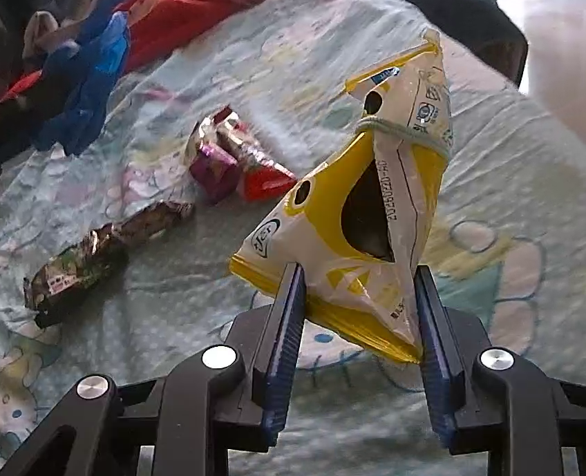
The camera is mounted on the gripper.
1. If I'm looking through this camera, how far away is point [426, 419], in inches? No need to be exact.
Close to 5 in.
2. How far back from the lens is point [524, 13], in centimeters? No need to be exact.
That's 134 cm.
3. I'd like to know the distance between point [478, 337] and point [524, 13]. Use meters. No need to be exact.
It's about 1.78 m.
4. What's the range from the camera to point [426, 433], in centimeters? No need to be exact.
That's 13 cm.
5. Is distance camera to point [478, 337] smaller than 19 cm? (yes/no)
Yes.
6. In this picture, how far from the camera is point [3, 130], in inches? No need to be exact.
Estimated at 5 in.
